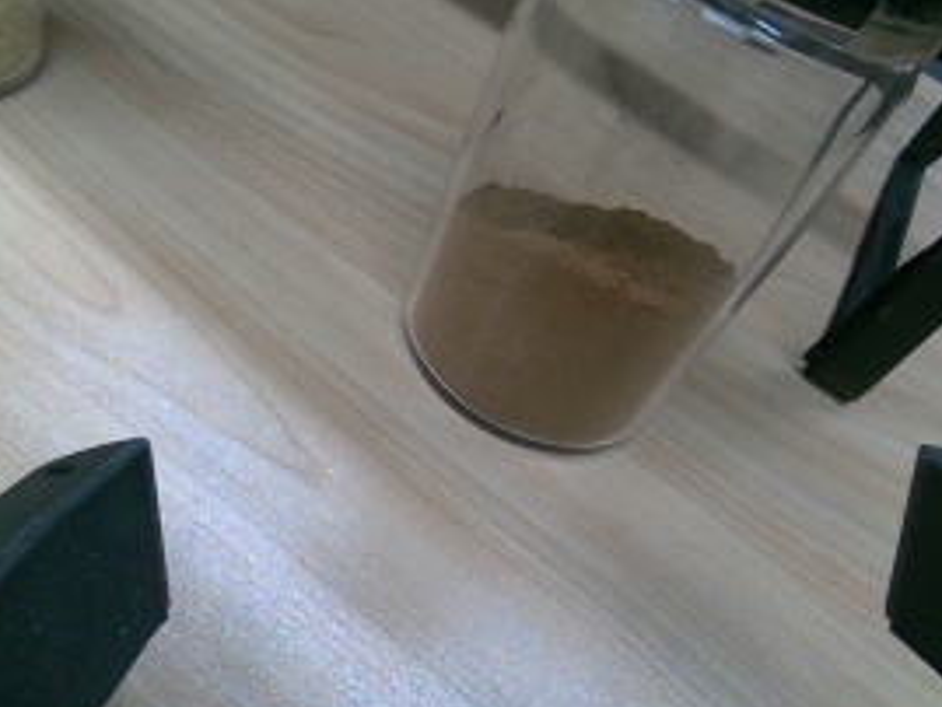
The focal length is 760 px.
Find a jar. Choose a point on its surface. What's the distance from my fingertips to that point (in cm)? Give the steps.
Where the fingertips would meet: at (517, 457), depth ≈ 11.2 cm
Jar: at (684, 110), depth ≈ 10.2 cm
Forward = object depth - fingertip depth = 10.2 - 11.2 = -1.0 cm
Right of the fingertips ≈ 2.2 cm
Down from the fingertips ≈ -4.7 cm
Distance = sqrt(forward^2 + right^2 + down^2) = sqrt((-1.0)^2 + 2.2^2 + (-4.7)^2) = 5.3 cm
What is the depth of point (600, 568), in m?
0.136
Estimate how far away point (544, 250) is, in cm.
12.3
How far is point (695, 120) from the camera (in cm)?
10.2
